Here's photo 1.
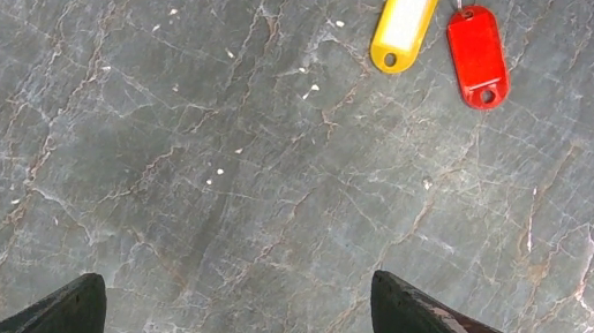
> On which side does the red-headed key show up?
right
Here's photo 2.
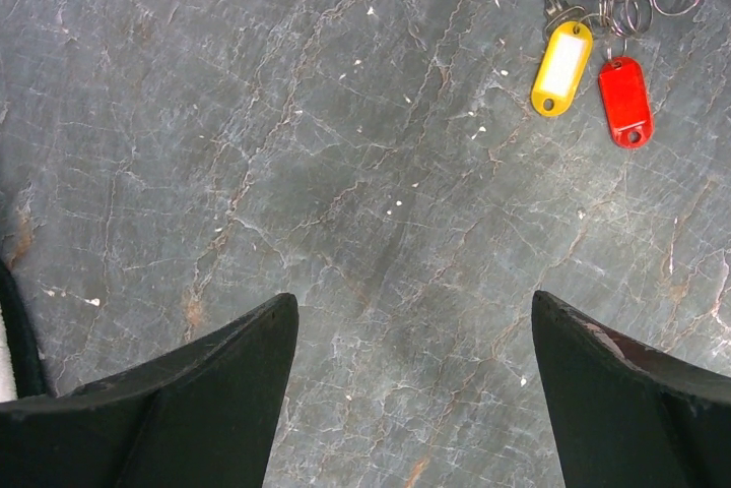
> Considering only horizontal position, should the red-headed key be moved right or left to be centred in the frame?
left
